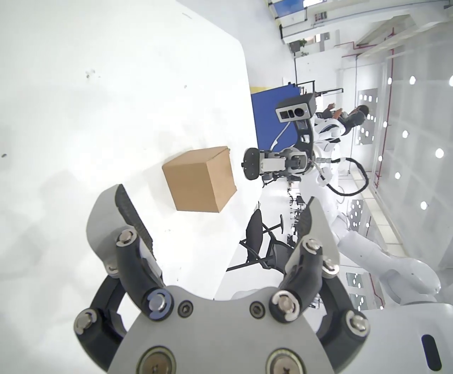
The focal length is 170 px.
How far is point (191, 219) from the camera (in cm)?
32.9
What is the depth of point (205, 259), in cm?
37.1
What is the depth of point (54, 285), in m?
0.142
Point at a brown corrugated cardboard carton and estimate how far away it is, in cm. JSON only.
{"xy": [200, 181], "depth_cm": 24.6}
